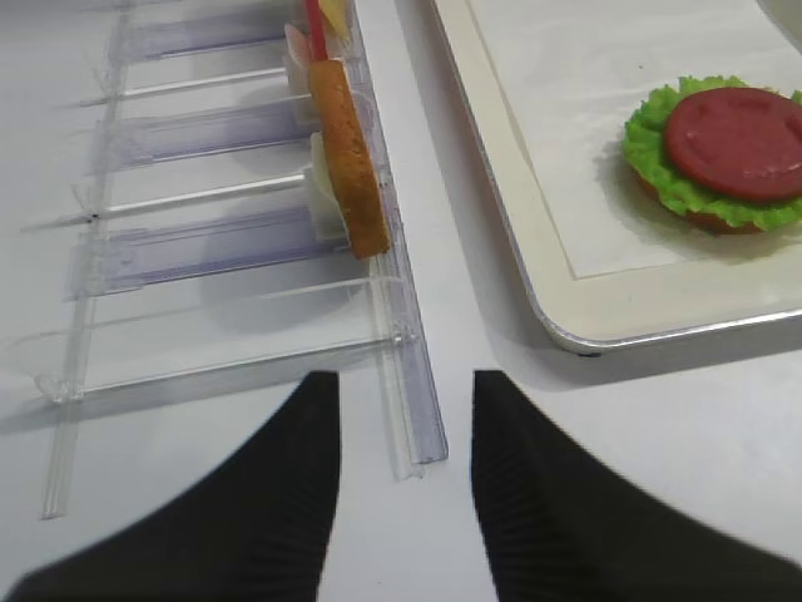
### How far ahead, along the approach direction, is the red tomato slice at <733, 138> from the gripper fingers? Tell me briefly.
23.7 cm ahead.

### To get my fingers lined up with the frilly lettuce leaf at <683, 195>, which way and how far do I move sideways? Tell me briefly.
Roughly 15.0 cm right for the frilly lettuce leaf at <683, 195>.

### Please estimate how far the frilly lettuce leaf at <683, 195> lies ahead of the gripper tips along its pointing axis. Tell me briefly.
About 21.6 cm, forward only.

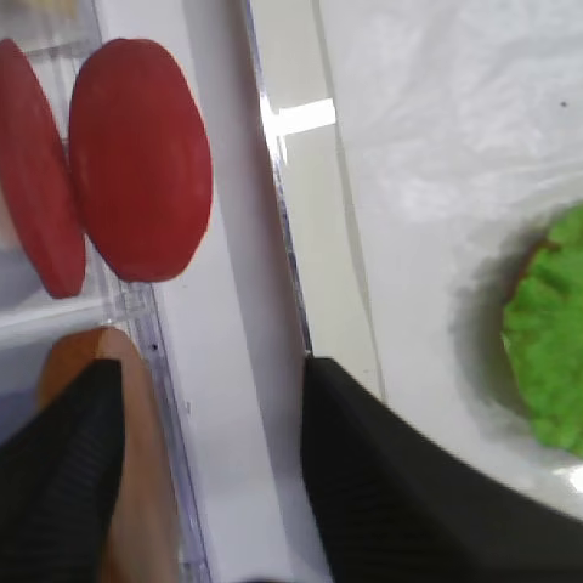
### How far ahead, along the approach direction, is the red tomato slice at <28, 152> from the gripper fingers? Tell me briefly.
7.0 cm ahead.

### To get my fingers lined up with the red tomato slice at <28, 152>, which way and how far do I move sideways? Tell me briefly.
Roughly 5.2 cm left for the red tomato slice at <28, 152>.

